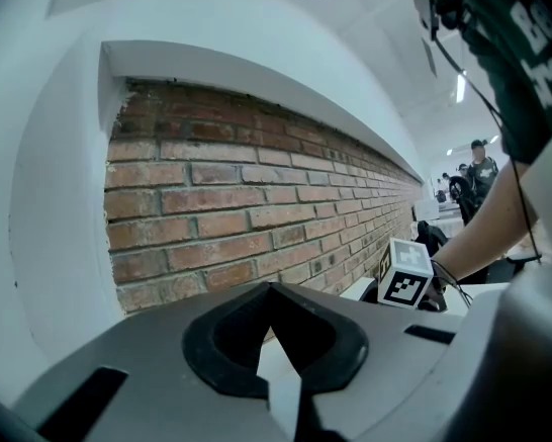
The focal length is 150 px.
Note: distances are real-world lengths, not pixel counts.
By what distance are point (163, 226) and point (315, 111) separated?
0.578 metres

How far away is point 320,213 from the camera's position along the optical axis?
0.514m

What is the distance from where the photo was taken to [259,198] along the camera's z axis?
0.383 metres

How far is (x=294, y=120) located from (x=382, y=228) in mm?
804

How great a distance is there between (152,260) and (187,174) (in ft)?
0.625

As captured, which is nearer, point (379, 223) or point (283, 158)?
point (283, 158)

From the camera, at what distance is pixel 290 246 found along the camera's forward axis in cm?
42.5

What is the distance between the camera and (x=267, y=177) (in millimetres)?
403

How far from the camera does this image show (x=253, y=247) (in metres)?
0.360

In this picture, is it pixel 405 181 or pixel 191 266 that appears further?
pixel 405 181

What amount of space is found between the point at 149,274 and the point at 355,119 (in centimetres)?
81.5

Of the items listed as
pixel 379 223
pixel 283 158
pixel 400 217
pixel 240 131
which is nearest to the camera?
pixel 240 131

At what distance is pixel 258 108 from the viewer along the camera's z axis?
408 millimetres

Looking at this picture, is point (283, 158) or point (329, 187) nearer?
point (283, 158)

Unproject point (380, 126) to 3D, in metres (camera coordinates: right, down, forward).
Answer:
(0.629, -0.542, 0.717)

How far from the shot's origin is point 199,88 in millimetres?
301

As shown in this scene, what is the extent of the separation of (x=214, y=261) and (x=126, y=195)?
22.4 centimetres

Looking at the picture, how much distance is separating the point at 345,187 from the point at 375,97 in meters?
0.912

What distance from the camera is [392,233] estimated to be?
973mm

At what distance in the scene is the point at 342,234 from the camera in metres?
0.577

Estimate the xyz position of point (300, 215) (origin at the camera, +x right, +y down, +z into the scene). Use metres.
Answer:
(0.075, -0.015, 0.459)

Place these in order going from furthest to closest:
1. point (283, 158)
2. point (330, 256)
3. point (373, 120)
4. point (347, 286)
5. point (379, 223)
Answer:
point (379, 223) → point (373, 120) → point (347, 286) → point (330, 256) → point (283, 158)

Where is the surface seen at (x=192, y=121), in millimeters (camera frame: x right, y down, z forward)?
(-200, -239, 294)
